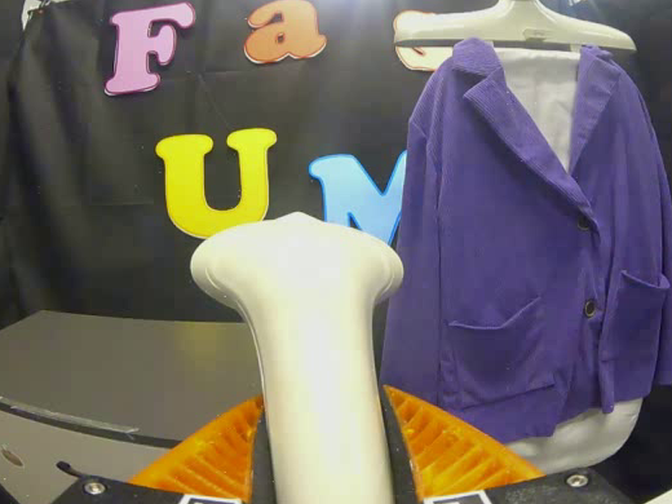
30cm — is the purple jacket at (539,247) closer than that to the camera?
No

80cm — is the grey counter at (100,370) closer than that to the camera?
Yes

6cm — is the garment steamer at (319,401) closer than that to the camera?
No

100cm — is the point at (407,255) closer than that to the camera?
Yes

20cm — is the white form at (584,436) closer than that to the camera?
No

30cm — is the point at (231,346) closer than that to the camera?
No

